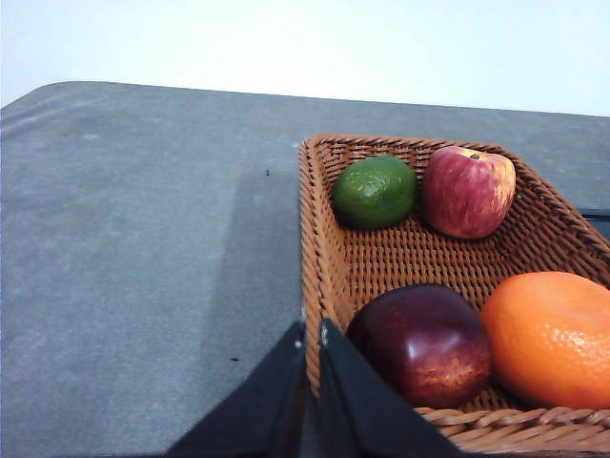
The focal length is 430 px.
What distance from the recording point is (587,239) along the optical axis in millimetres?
285

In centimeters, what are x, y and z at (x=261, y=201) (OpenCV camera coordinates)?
(-5.4, -2.6, 41.6)

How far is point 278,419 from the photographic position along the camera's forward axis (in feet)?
0.255

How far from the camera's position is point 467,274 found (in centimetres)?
32.7

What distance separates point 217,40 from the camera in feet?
2.179

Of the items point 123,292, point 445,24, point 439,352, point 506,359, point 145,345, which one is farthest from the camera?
point 445,24

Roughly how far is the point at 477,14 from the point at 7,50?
0.718 meters

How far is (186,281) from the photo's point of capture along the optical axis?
313 millimetres

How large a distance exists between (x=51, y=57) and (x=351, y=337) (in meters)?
0.700

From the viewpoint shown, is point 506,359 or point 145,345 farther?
point 145,345

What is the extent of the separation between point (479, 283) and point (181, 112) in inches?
18.46

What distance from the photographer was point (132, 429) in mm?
217

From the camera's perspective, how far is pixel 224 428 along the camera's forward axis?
0.246 feet

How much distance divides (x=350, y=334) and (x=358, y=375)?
0.125 m

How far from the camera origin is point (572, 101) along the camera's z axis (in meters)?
0.737

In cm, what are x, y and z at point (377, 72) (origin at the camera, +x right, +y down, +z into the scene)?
(9.7, -25.1, 69.8)

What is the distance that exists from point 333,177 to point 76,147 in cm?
29.8

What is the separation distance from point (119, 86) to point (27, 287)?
48.0 cm

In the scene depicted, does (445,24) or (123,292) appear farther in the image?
(445,24)

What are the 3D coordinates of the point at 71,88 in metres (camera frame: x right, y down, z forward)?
(-0.372, -0.212, 0.658)

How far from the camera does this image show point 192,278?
1.036 feet

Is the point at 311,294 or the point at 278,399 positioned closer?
the point at 278,399

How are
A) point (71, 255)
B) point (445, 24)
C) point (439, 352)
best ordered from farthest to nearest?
1. point (445, 24)
2. point (71, 255)
3. point (439, 352)
